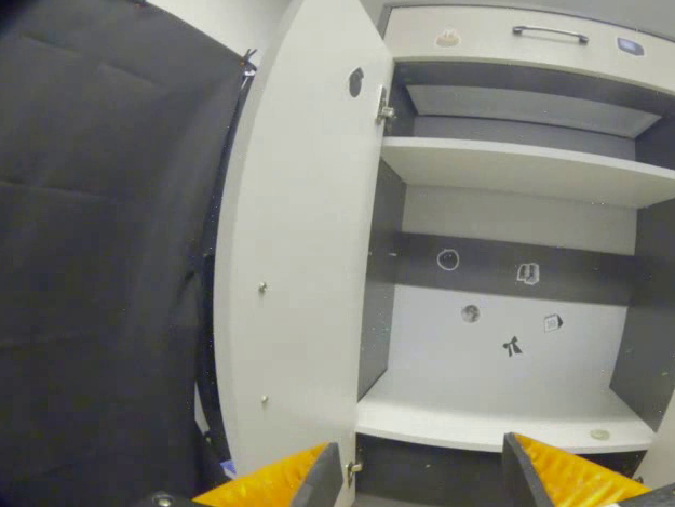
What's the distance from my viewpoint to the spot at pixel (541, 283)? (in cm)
52.4 centimetres.
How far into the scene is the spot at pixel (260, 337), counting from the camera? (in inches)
10.3 inches.
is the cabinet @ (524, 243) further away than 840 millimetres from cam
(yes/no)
No.
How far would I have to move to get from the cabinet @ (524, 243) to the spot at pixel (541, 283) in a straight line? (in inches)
3.4 inches.
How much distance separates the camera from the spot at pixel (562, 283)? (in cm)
51.0 centimetres.
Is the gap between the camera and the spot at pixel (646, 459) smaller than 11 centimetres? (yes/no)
No.
